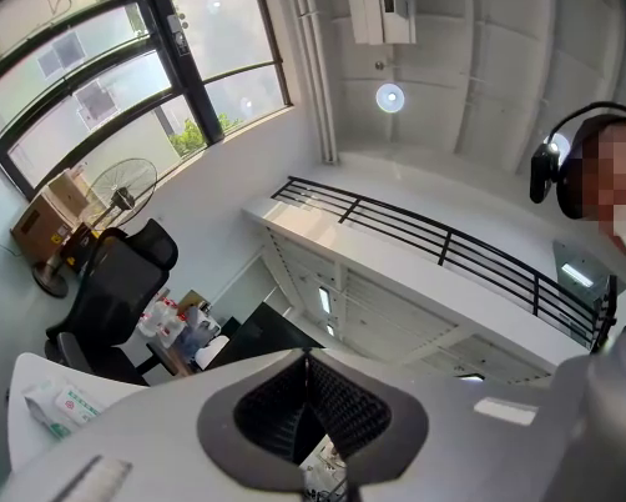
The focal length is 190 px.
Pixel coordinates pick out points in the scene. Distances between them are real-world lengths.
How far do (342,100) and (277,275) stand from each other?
4.62 metres

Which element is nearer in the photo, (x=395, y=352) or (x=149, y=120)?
(x=149, y=120)

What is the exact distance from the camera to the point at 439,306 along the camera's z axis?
70.58 inches

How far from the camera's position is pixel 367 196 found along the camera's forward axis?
10.506 ft

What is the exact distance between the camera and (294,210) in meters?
2.88

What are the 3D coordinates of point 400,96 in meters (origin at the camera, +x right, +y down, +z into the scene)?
(1.494, -2.584, 2.507)

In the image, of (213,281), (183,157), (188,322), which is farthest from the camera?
(213,281)

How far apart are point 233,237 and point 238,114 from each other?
2.16 metres

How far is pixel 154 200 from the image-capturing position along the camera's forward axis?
78.13 inches

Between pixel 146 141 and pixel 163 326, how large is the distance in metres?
2.43

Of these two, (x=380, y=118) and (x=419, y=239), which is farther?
(x=380, y=118)

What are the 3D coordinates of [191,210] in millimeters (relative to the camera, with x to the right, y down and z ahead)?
(-1807, -619, 2468)

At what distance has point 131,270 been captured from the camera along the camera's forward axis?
0.69 m

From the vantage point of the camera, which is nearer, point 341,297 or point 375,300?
point 375,300

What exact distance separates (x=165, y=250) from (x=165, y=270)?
13.9cm

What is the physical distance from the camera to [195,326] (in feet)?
8.59

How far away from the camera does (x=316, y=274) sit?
12.342ft

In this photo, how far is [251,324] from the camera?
53.4 centimetres

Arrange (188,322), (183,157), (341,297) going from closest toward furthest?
(183,157)
(188,322)
(341,297)

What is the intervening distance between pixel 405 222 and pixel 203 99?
347.3cm

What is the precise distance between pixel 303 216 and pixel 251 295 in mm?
2587

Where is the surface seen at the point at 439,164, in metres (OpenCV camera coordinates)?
(2.551, -1.749, 3.229)

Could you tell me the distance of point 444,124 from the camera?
3.00 m
